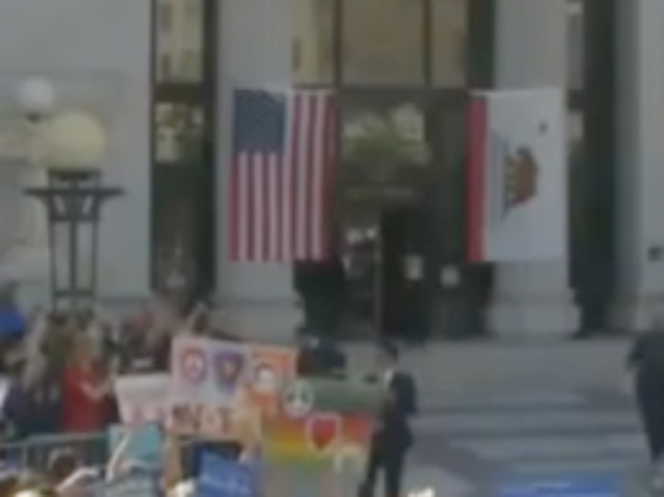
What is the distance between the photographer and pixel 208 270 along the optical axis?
115 feet

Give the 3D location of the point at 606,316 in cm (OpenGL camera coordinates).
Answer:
(395, -98, -3594)

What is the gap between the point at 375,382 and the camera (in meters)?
22.3

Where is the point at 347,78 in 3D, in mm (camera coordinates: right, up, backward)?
(219, 2433, -35691)

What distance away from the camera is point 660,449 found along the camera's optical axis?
26.4 meters

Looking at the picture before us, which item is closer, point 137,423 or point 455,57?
point 137,423

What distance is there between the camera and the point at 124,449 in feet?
54.4

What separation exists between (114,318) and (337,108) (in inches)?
204

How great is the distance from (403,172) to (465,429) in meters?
6.67

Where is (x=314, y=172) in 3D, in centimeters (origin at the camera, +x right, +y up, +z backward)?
(-23, 96, -3188)

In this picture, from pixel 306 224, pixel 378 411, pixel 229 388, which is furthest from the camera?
pixel 306 224

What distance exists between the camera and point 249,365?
17.3m

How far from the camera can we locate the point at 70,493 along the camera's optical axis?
14643 mm

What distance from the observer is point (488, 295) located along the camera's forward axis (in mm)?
35317

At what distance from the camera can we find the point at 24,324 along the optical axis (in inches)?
1112

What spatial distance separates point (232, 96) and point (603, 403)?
20.4 ft

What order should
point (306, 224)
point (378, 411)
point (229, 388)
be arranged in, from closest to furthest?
point (229, 388) → point (378, 411) → point (306, 224)

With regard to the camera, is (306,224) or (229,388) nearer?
(229,388)

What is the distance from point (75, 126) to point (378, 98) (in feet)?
19.0

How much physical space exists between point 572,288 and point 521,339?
2215 millimetres

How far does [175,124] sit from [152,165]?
1141 mm

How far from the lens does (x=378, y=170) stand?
1407 inches

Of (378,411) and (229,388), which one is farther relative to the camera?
(378,411)
